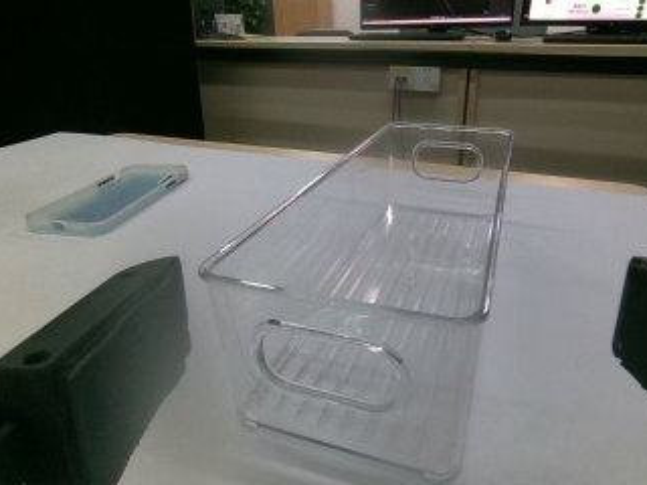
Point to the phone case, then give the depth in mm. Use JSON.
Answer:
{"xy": [110, 199], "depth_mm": 431}

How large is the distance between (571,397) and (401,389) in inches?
3.96

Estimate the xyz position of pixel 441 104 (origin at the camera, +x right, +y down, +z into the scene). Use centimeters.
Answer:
(40.7, -47.5, 147.7)

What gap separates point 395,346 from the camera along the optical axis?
0.450ft

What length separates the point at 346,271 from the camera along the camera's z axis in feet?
0.95

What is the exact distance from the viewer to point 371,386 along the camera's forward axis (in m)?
0.17

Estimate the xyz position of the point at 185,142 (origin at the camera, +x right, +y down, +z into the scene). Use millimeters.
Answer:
(-208, -152, 683)

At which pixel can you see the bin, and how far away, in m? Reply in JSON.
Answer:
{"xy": [377, 294], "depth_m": 0.269}

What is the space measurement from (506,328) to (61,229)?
1.143 feet

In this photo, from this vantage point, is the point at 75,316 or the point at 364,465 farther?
the point at 364,465

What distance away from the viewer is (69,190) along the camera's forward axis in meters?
0.46

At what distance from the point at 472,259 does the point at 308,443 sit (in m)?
0.18

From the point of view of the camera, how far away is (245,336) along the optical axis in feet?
0.54

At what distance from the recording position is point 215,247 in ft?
1.10

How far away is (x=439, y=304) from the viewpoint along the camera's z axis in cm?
25.6

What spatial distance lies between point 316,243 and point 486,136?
0.567ft

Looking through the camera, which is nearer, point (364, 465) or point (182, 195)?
point (364, 465)

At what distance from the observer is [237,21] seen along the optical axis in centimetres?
206.8
